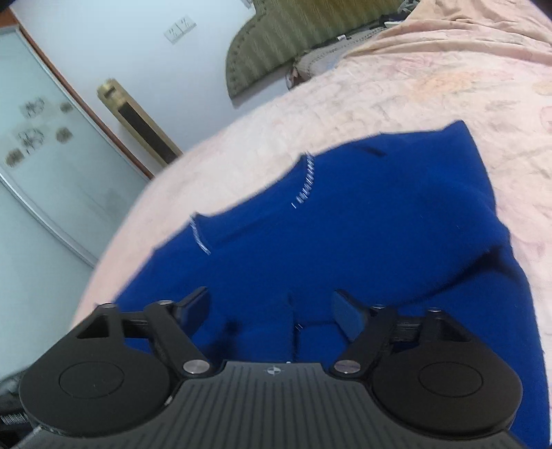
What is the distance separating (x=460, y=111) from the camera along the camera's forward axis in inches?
7.76

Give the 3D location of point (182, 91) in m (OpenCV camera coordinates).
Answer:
(-0.517, -0.803, 1.242)

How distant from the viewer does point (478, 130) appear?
0.17 meters

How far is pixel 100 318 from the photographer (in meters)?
0.07

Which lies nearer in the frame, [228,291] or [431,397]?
[431,397]

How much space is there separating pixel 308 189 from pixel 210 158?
1.229 ft

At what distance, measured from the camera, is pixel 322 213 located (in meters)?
0.22

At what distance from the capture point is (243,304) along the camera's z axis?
8.23 inches

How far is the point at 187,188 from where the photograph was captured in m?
0.51

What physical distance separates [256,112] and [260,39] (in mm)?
844

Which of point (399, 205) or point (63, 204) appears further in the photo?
point (63, 204)

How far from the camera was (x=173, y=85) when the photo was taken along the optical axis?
1.21 meters

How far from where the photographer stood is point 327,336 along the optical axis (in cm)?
14.9

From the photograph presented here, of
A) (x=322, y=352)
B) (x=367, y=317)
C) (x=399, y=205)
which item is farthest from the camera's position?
(x=399, y=205)

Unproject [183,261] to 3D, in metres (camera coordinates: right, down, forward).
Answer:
(-0.117, 0.039, 0.319)

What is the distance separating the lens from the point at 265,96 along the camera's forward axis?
1.31 m

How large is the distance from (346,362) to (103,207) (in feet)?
4.59

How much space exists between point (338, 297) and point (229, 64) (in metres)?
1.42

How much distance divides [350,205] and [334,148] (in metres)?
0.10

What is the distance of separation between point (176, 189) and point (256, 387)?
0.57 metres

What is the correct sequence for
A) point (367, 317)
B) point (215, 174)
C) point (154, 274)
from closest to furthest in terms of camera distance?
point (367, 317) < point (154, 274) < point (215, 174)

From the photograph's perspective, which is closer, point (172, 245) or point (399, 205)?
point (399, 205)

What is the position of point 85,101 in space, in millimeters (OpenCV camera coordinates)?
(-1215, -840, 1163)
